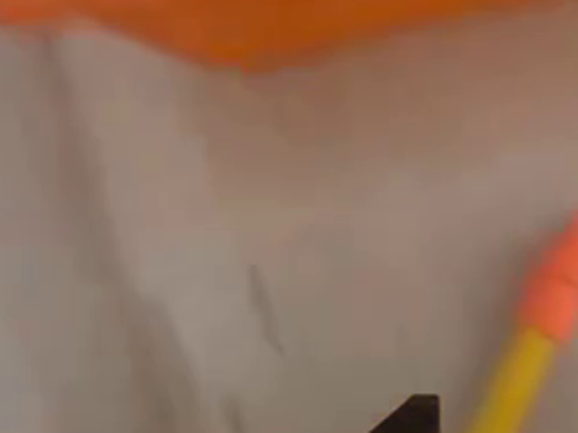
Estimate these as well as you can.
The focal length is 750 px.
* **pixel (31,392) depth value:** 14.0 centimeters
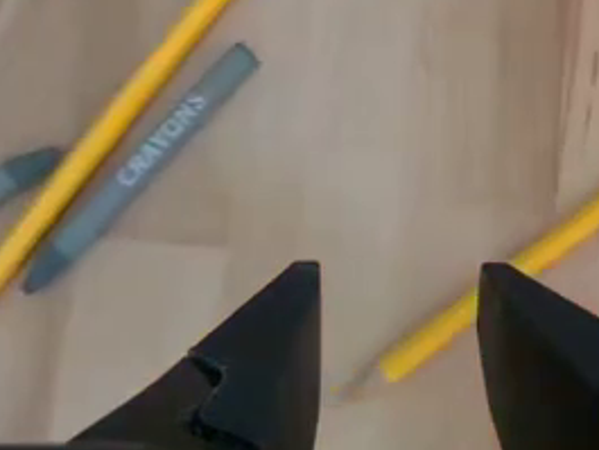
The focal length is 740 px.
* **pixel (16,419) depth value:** 20.4 centimeters
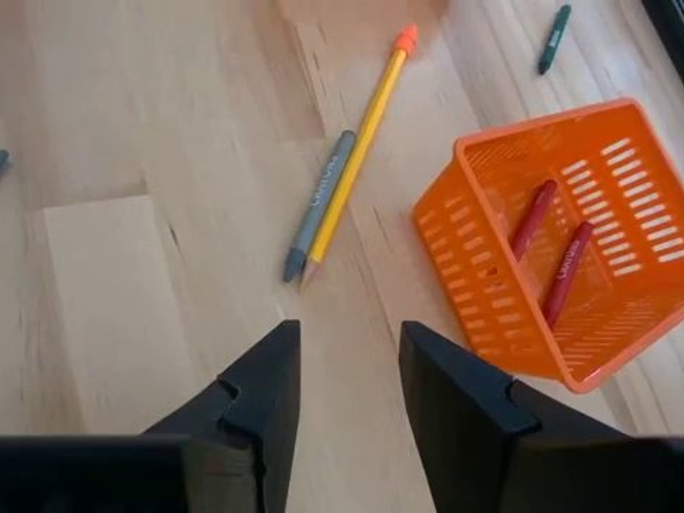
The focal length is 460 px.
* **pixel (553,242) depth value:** 29.0 centimeters
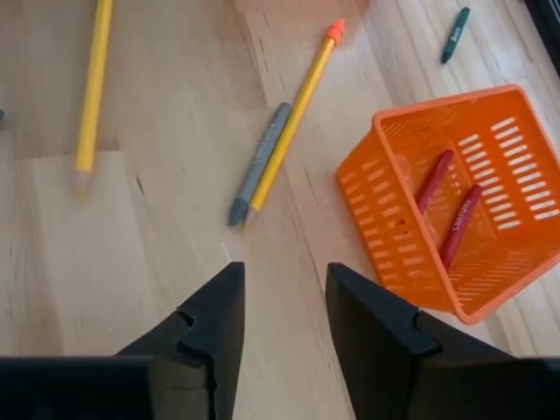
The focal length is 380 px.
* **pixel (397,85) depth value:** 30.3 centimeters
